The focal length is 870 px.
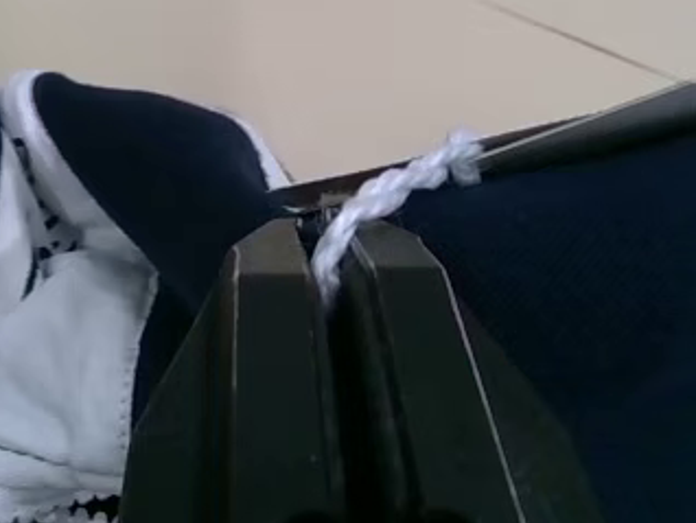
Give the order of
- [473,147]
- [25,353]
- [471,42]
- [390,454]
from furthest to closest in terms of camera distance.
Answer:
[471,42] → [25,353] → [473,147] → [390,454]

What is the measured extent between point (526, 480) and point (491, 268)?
0.04m

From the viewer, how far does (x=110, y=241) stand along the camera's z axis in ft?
0.55

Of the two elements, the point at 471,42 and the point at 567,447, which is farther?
the point at 471,42

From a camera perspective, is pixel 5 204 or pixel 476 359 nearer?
pixel 476 359

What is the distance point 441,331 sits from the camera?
0.07 metres

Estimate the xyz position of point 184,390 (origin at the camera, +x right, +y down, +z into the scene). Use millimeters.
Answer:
(-13, 10, 70)

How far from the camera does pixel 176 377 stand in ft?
0.24

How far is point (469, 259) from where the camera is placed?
10.7 cm

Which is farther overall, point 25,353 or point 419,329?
point 25,353

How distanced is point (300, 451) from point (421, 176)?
5.4 cm

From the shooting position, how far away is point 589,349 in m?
0.11

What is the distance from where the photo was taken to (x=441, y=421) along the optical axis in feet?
0.22

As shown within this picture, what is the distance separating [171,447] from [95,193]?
0.10 m

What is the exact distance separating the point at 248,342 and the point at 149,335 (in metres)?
0.09

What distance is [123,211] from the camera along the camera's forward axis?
0.478 feet

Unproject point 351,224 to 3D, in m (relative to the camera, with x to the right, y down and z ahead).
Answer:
(0.000, -0.004, 0.093)

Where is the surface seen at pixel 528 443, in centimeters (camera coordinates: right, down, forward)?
(1.3, 1.3, 6.8)

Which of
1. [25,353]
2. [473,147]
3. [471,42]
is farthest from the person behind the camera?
[471,42]

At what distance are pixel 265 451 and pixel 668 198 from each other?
0.07 metres

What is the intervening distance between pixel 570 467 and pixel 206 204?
2.93 inches

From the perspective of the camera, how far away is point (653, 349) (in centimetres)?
11.1

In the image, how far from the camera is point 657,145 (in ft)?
0.37
